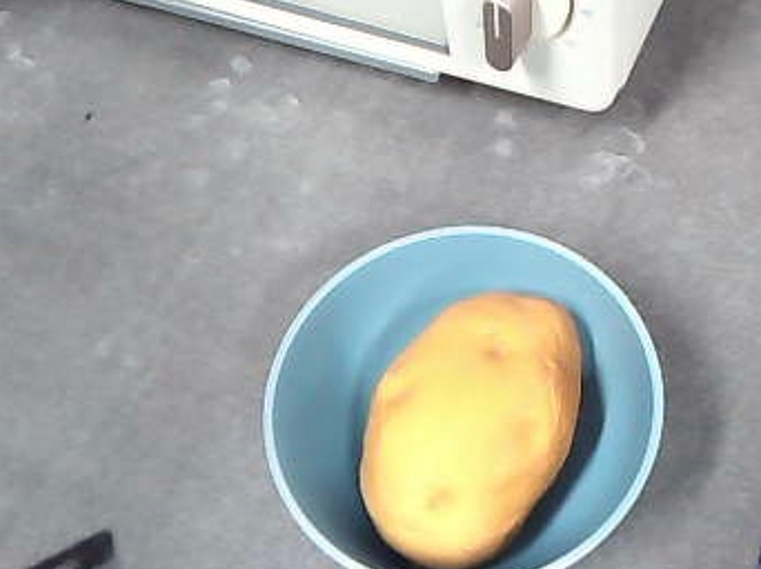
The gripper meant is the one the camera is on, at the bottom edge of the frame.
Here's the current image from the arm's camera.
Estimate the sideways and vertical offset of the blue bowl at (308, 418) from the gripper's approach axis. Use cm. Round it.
Left: 4 cm / down: 6 cm.
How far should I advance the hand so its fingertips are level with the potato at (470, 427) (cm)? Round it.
15 cm.
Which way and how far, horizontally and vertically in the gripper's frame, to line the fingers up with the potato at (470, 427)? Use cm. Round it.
Right: 1 cm / down: 5 cm.
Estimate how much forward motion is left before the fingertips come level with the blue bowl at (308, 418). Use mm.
182 mm.
